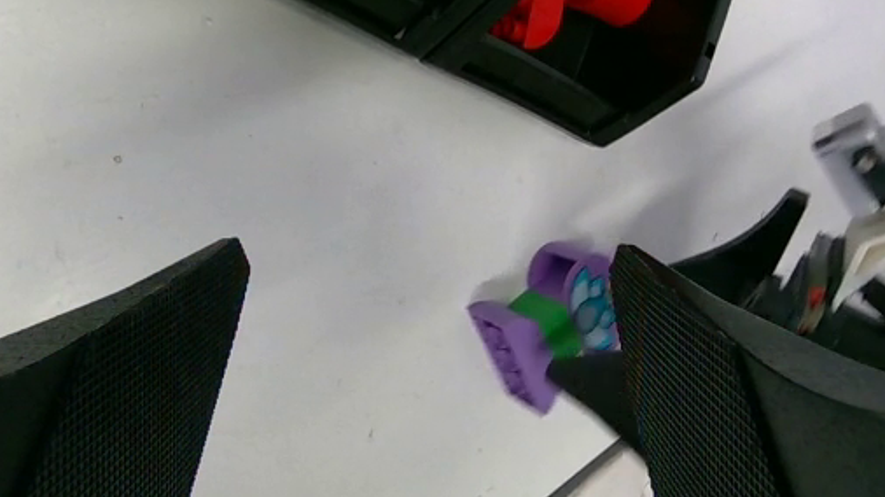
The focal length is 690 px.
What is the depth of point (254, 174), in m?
0.29
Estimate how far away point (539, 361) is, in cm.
35.0
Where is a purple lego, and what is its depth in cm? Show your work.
Pixel: (511, 335)
Edge pixels: (494, 301), (549, 411)
Size in pixels = √((549 − 494)² + (411 − 301)²) = 123 px
Real size ≈ 6.4 cm
Distance from the camera = focal length × real size / size in pixels = 690 × 6.4 / 123 = 35.9 cm
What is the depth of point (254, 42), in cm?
28.4
